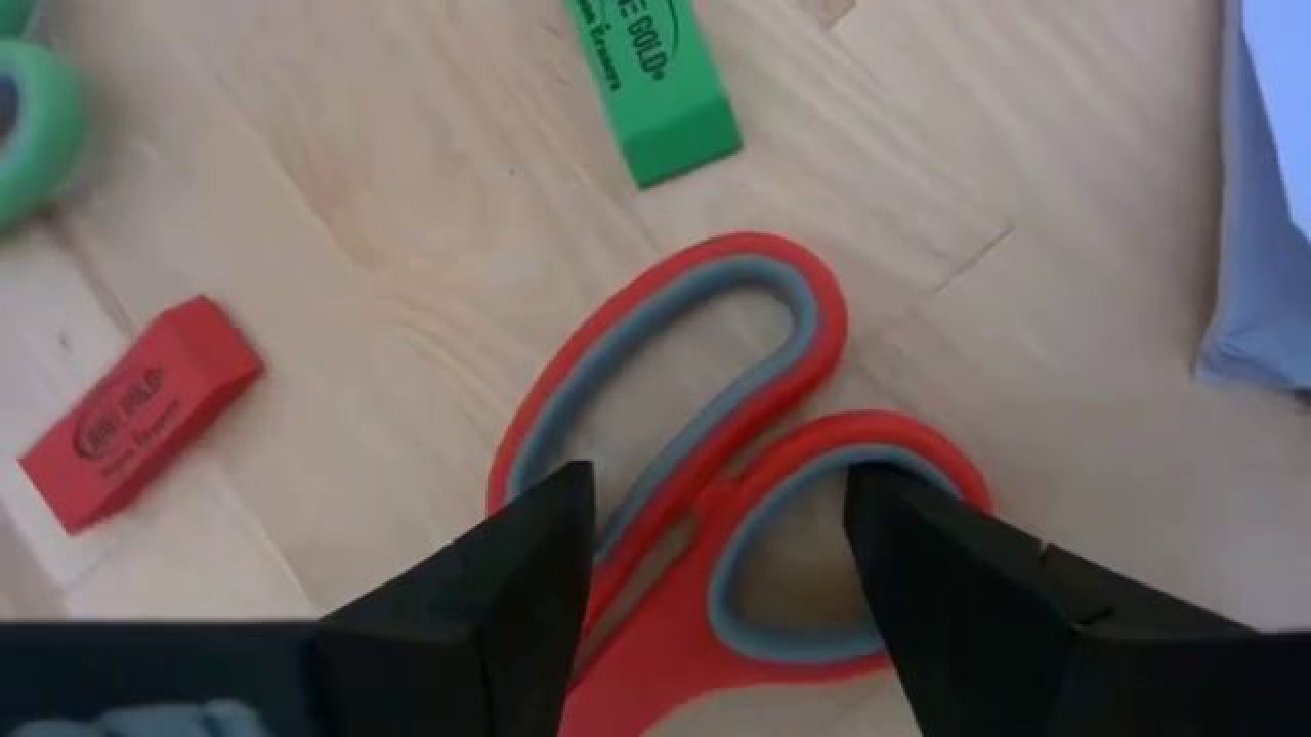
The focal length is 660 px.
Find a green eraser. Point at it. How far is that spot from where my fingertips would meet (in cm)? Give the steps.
Where the fingertips would meet: at (723, 484), depth ~ 10.9 cm
Green eraser: at (640, 33), depth ~ 10.1 cm
Ahead = object depth - fingertip depth = 10.1 - 10.9 = -0.8 cm
Right of the fingertips ~ -1.3 cm
Down from the fingertips ~ -7.0 cm
Distance = sqrt(ahead**2 + right**2 + down**2) = sqrt((-0.8)**2 + (-1.3)**2 + (-7.0)**2) = 7.2 cm
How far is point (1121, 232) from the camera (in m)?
0.09
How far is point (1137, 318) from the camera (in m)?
0.09
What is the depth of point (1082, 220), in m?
0.09
